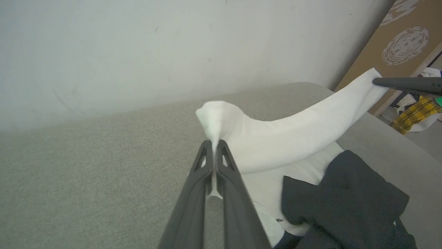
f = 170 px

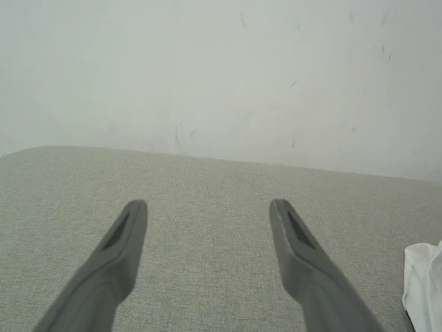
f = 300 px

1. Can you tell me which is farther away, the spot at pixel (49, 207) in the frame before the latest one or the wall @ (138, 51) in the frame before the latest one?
It's the wall @ (138, 51) in the frame before the latest one.
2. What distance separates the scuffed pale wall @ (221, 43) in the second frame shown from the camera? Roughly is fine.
58 cm.
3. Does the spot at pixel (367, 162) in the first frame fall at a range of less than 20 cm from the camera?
No.
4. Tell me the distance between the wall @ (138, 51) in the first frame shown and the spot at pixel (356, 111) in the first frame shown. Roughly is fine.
Just about 45 cm.
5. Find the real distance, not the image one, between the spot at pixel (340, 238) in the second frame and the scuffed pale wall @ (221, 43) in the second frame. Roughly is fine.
43 cm or so.
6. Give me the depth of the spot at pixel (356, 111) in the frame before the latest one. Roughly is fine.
It's 24 cm away.
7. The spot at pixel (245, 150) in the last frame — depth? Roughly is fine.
69 cm from the camera.
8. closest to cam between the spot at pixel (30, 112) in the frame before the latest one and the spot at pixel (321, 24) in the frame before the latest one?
The spot at pixel (30, 112) in the frame before the latest one.
